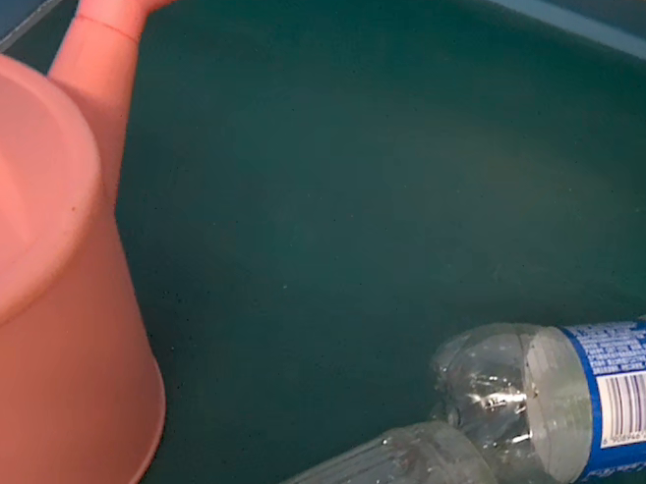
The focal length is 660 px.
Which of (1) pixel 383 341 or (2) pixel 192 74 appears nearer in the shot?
(1) pixel 383 341

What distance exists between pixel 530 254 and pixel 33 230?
22.8 centimetres

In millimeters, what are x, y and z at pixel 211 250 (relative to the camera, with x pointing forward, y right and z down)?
(312, -45, 6)

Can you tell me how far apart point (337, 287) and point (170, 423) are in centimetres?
8.7

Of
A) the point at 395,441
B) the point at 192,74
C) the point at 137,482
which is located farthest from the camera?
the point at 192,74

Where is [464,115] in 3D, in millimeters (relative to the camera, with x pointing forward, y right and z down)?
(379, 84, -67)

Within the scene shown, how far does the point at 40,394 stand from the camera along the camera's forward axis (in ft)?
0.602

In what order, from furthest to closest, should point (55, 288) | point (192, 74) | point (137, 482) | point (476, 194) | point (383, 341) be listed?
point (192, 74) → point (476, 194) → point (383, 341) → point (137, 482) → point (55, 288)

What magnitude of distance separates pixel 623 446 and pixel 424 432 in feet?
0.248

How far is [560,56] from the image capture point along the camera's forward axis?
423mm

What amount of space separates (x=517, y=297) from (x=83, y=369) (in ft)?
0.629

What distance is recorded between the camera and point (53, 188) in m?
0.174

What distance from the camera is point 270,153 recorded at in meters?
0.350

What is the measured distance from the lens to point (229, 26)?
16.01 inches

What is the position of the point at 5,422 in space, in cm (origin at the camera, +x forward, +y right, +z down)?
(18.1, -7.4, 4.2)

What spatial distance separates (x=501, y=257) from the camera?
319 millimetres

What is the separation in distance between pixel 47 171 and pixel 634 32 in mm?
378

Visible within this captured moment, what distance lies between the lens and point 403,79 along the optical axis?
0.395 metres

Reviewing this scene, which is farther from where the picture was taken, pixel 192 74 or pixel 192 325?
pixel 192 74

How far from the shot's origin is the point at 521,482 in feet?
0.711

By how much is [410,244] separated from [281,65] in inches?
5.21

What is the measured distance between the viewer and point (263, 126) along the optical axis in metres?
0.361
